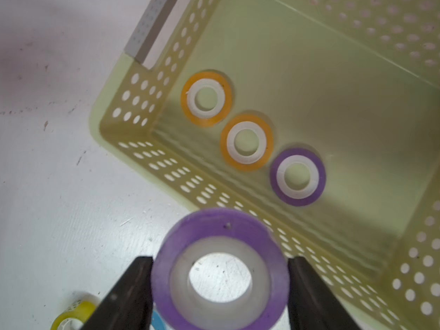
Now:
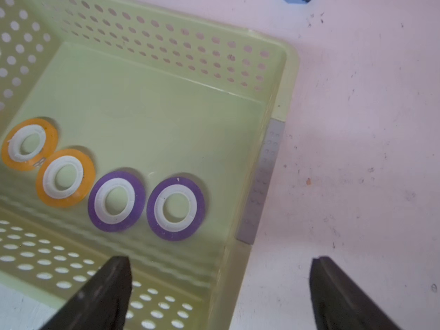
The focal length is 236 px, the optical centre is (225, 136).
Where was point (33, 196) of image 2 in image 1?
[215, 154]
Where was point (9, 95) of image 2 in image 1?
[189, 42]
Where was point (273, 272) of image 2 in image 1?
hidden
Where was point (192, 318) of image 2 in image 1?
[391, 308]
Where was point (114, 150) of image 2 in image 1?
[292, 123]
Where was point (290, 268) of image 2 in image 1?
out of view
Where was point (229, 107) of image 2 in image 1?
[423, 99]
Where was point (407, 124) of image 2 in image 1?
out of view
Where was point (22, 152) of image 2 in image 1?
[199, 106]
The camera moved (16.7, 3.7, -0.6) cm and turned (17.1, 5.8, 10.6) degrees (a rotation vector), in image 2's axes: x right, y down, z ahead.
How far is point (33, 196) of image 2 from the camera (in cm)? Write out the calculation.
Same point in image 1: (215, 154)
Lens distortion: small
Without the rotation = (215, 154) rotated by (-17.1, -5.8, -10.6) degrees = (200, 233)
Shift in x = 200 - 33 = 167 px
Pixels from centre = 200 - 225 = -25 px
Depth = (focal length * move right - pixels from centre * move ahead) / shift = (236 * 16.7 - (-25) * (-0.6)) / 167 = (3941.2 - 15) / 167 = 3926.2 / 167 = 23.5 cm
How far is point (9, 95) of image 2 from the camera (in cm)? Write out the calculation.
Same point in image 1: (189, 42)
Lens distortion: small, but non-square pixels can throw off triangulation
Estimated depth: about 26.3 cm
